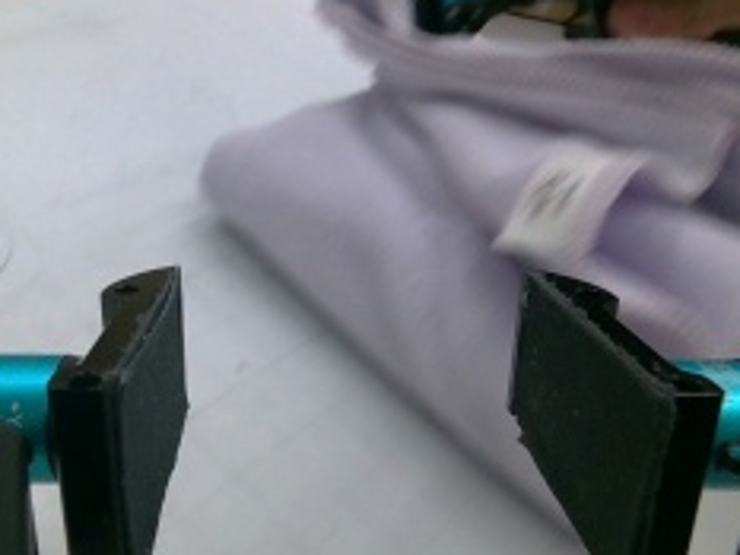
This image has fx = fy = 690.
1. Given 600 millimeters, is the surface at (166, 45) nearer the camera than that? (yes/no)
yes
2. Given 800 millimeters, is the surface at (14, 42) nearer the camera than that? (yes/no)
yes
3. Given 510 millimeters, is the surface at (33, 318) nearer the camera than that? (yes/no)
yes
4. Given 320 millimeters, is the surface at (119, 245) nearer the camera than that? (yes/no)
yes
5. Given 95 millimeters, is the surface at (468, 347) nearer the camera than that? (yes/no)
no
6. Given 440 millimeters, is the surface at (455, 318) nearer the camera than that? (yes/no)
yes
